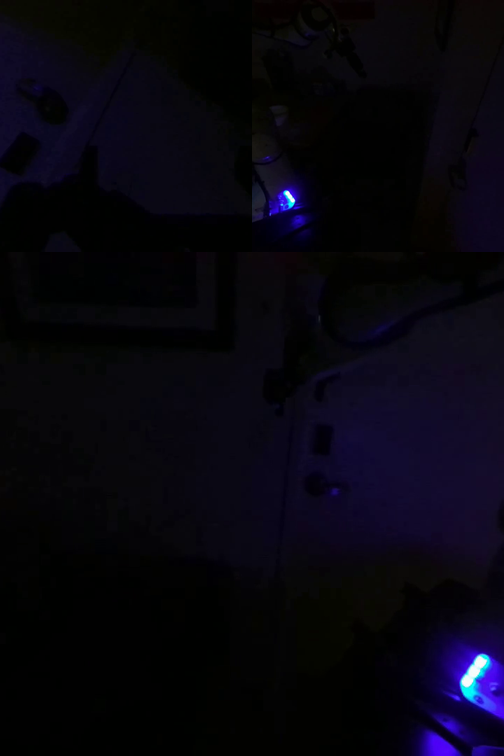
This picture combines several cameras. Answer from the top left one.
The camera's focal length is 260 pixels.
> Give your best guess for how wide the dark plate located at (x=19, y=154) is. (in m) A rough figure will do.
0.06 meters
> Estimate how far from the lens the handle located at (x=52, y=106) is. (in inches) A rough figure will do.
26 inches
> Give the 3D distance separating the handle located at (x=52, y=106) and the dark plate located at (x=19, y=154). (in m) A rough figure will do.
0.15 meters
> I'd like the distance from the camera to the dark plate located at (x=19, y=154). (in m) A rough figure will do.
0.58 meters
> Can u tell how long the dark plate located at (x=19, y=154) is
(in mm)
100 millimeters
